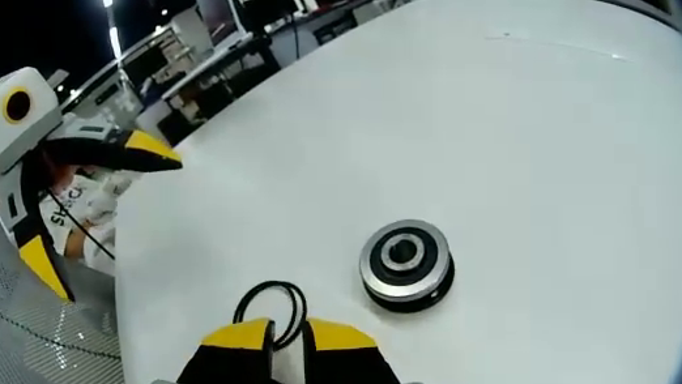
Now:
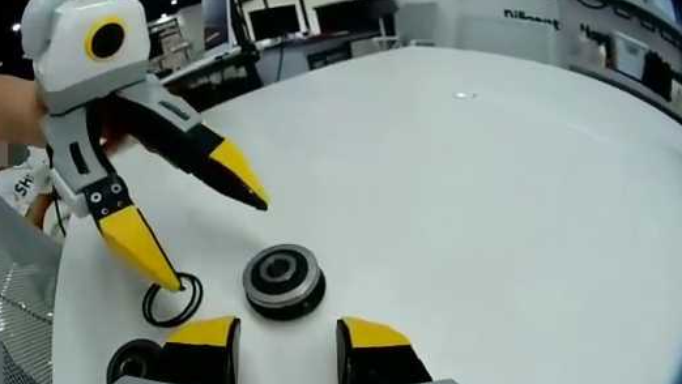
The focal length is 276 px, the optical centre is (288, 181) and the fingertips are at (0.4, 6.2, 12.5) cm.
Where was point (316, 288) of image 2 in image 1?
[447, 274]
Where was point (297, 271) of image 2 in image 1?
[426, 254]
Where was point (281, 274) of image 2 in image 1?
[408, 260]
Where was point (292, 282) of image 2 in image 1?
[422, 269]
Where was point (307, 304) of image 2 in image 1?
[436, 294]
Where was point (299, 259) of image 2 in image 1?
[426, 239]
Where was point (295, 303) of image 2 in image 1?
[427, 293]
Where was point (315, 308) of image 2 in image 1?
[443, 297]
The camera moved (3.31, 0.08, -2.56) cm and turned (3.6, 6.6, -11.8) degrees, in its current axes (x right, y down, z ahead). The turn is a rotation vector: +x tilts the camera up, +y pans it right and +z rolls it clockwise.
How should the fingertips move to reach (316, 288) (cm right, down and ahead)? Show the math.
Match in image 1: (447, 274)
Lens distortion: too large to triangulate
Estimated depth ≈ 13.7 cm
Right of the camera ≈ 1.5 cm
Down from the camera ≈ 5.6 cm
From the fingertips = (right, down, depth) - fingertips = (1.5, 5.6, 13.7) - (0.4, 6.2, 12.5) = (1.1, -0.6, 1.2) cm
Between the fingers? maybe
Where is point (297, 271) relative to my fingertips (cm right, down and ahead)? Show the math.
Match in image 1: (426, 254)
Lens distortion: too large to triangulate
Estimated depth ≈ 13.9 cm
Right of the camera ≈ 0.4 cm
Down from the camera ≈ 4.7 cm
From the fingertips = (right, down, depth) - fingertips = (0.4, 4.7, 13.9) - (0.4, 6.2, 12.5) = (0.0, -1.5, 1.4) cm
Between the fingers? maybe
